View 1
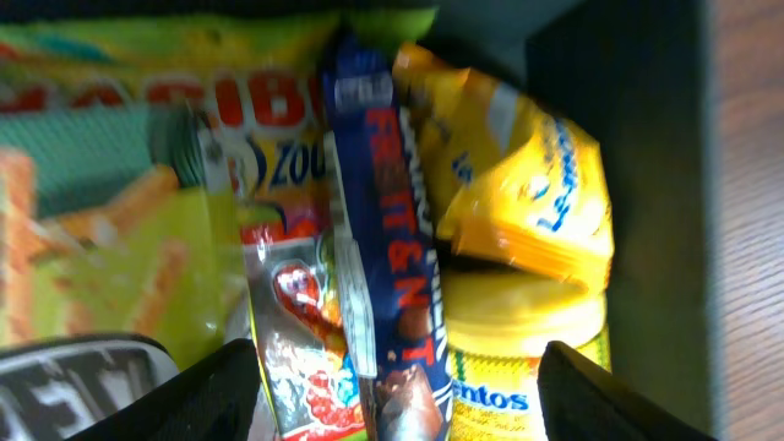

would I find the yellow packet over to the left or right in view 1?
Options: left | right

right

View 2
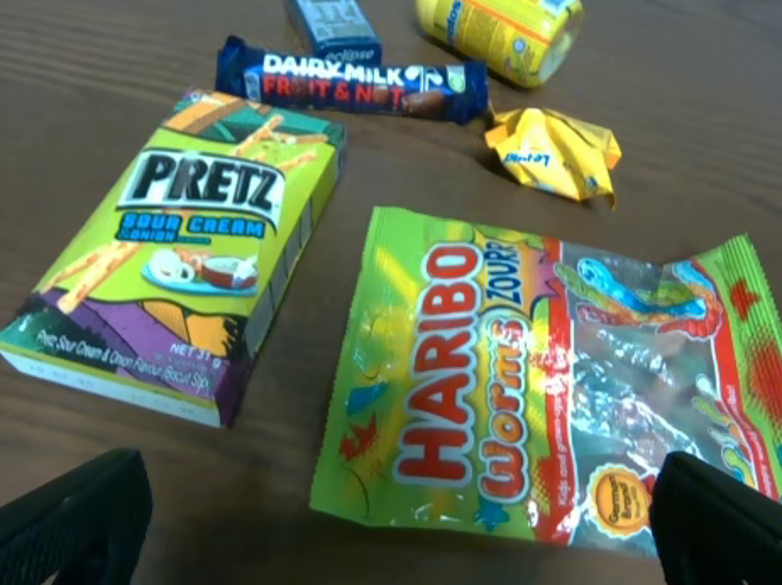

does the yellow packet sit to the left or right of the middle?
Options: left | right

right

